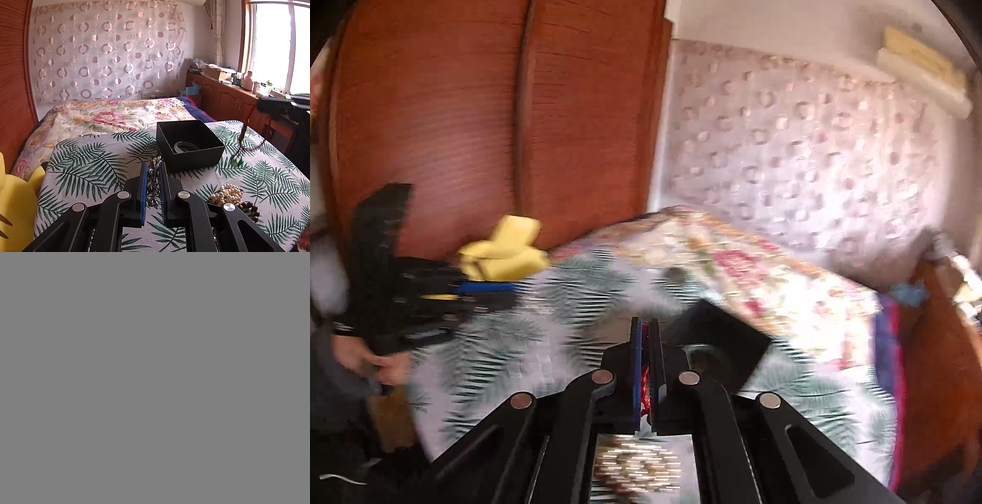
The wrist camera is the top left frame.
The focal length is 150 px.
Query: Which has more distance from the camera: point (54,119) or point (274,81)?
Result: point (274,81)
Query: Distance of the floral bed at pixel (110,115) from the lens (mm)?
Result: 1199
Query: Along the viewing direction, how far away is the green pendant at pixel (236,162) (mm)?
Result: 333
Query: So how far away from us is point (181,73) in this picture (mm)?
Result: 2272
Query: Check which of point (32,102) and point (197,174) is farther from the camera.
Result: point (32,102)
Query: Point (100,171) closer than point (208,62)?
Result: Yes.
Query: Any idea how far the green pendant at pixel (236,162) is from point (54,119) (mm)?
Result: 1188
